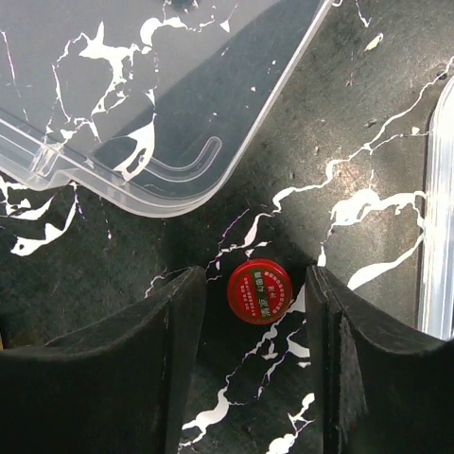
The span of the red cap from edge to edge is 2.6 cm.
